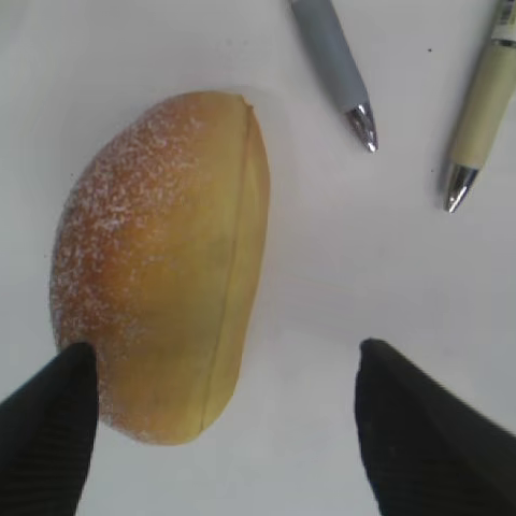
To bring the fingertips to the bread, the gripper must move 1.7 cm to the left, 2.6 cm up and 2.9 cm forward.
Depth-wise, along the approach, the pen at (x=343, y=85) lies in front of the fingers by 7.7 cm.
Centering the claw on the pen at (x=343, y=85) means moving it 3.8 cm to the right and 5.8 cm up.
